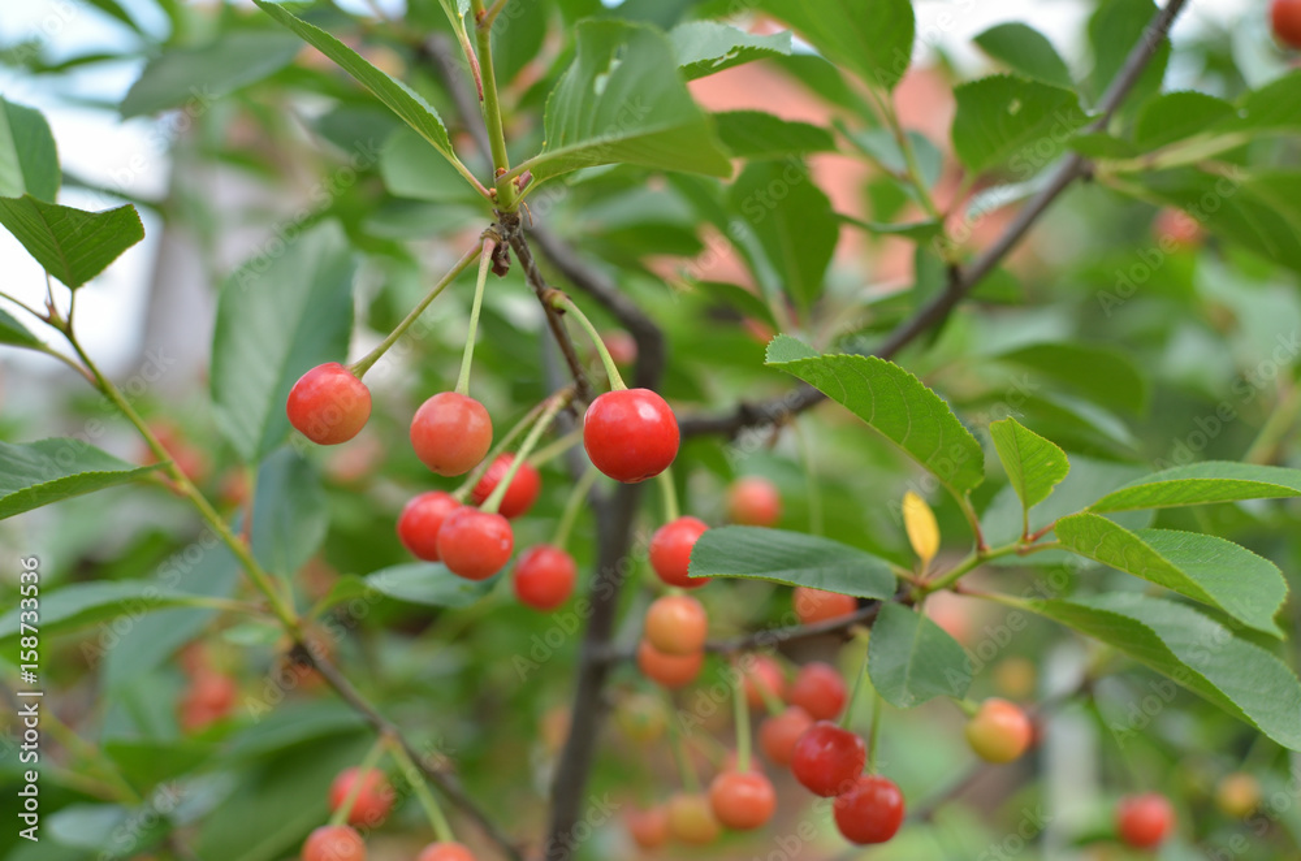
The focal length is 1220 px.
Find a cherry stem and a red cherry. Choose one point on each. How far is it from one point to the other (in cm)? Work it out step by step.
Cherry stem: at (475, 316), depth ≈ 21.1 cm
Red cherry: at (630, 435), depth ≈ 20.7 cm
Gap across the image ≈ 3.4 cm
Depth gap = 21.1 - 20.7 = 0.4 cm
Distance = sqrt(gap across the image^2 + depth gap^2) = sqrt(3.4^2 + 0.4^2) = 3.4 cm
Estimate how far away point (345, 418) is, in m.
0.21
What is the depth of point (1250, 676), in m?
0.23
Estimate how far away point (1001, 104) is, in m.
0.27
